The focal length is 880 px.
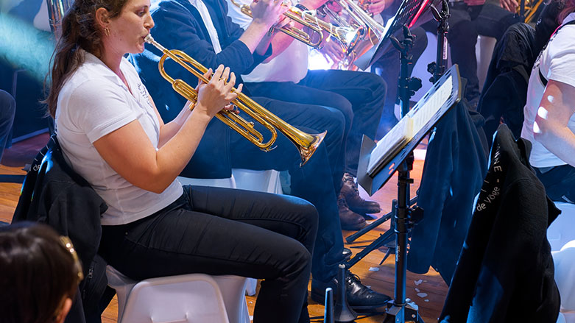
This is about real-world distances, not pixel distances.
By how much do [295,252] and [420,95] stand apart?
349 cm

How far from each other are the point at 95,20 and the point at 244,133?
65 cm

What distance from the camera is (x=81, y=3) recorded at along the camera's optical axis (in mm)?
2430

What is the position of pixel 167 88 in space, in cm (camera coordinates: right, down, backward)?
(-45, -27, -323)

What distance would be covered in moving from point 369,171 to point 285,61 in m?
1.71

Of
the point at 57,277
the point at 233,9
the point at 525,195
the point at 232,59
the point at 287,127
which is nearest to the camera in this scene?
the point at 57,277

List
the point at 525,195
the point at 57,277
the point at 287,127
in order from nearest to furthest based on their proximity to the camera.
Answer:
the point at 57,277 < the point at 525,195 < the point at 287,127

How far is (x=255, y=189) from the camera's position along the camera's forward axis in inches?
136

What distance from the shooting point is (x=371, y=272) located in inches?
142

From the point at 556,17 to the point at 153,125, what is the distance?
5.19ft

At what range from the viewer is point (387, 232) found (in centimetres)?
328

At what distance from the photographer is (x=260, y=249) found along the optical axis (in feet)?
7.97

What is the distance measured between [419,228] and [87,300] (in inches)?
54.7

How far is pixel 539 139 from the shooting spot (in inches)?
113

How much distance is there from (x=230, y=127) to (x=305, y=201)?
742mm

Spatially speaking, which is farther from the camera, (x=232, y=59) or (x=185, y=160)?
(x=232, y=59)

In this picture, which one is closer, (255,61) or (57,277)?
(57,277)

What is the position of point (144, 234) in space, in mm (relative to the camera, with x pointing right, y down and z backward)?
(-392, 200, -2400)

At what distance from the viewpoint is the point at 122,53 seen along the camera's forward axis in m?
2.47

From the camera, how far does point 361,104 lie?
4.34 meters

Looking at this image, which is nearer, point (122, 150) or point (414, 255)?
point (122, 150)

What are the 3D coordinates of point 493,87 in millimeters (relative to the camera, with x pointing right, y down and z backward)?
(750, -271, -3284)

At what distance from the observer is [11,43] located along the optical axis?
4883mm
